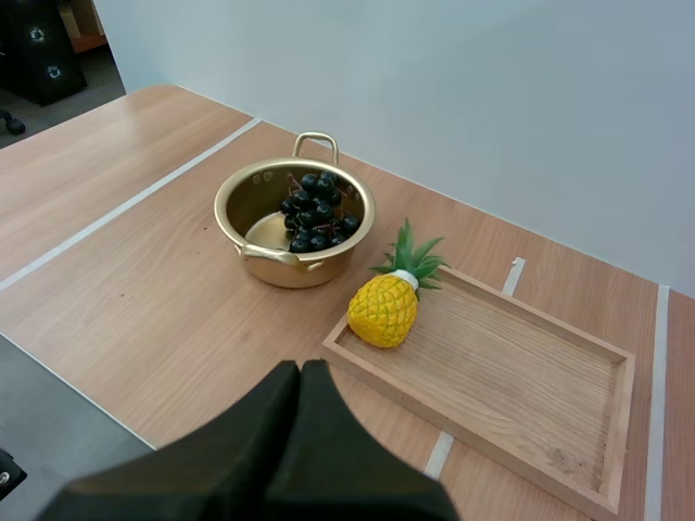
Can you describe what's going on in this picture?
A dark gripper reaches over a wood-look table marked with pale strips of tape, next to a plain light wall. On the table are a gold-colored pot holding a bunch of dark grapes and a shallow wooden tray with a yellow toy-like pineapple at its corner. Some dark furniture can be seen on the floor beyond the table.
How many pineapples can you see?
There is one pineapple.
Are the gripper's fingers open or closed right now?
The gripper looks closed, with its two dark fingers pressed together.
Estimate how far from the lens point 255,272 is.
Somewhere near 0.441 meters.
